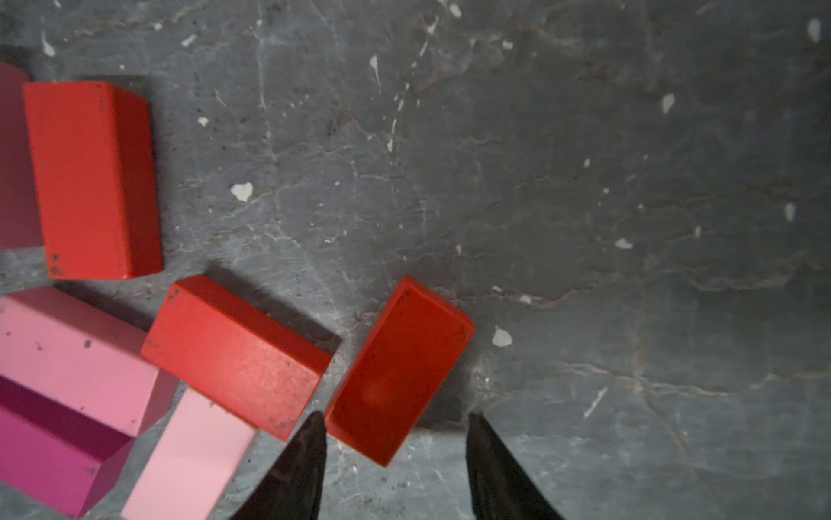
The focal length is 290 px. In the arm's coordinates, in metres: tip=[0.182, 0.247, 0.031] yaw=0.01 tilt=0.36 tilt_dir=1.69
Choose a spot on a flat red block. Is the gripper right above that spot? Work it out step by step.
Flat red block: pixel (401, 368)
Spot straight below the gripper: (403, 409)
Gap right in the image ≈ -0.001 m
Gap up in the image ≈ 0.014 m
Image right, in the arm's axes = (cos(yaw), sin(yaw)) = (cos(0.01), sin(0.01)) = (1.000, 0.010)
Image up, in the arm's axes = (-sin(yaw), cos(yaw)) = (-0.010, 1.000)
Move = gap right · image right + gap up · image up = -0.001 · (1.000, 0.010) + 0.014 · (-0.010, 1.000) = (-0.001, 0.014) m
Goal = tip + move = (0.182, 0.247) + (-0.001, 0.014) = (0.181, 0.261) m
Distance to move = √((-0.001)² + 0.014²) = 0.014 m
Lined up (within 0.02 m)? 0.014 < 0.02, so yes
